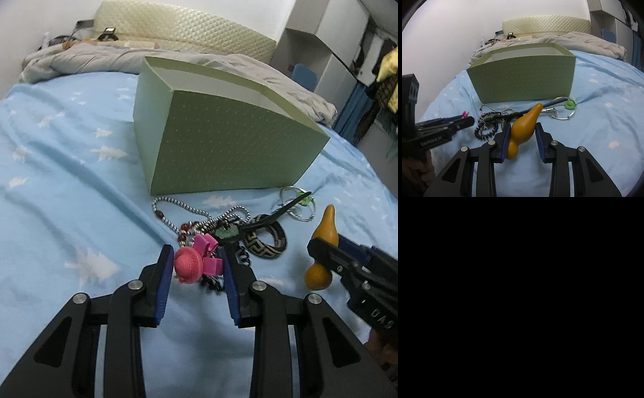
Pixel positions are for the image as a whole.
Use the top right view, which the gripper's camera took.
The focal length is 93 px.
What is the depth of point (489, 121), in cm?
17.4
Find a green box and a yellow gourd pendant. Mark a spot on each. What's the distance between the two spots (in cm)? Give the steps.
Green box: at (523, 79), depth ~ 18.9 cm
Yellow gourd pendant: at (524, 127), depth ~ 10.1 cm
Offset across the image ~ 7.5 cm
Depth offset = 18.9 - 10.1 = 8.8 cm
Total distance = sqrt(offset across the image**2 + depth offset**2) = sqrt(7.5**2 + 8.8**2) = 11.6 cm
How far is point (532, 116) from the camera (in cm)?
10.9
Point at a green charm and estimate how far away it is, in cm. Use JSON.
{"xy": [570, 104], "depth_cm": 18.3}
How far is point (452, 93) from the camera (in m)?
0.339
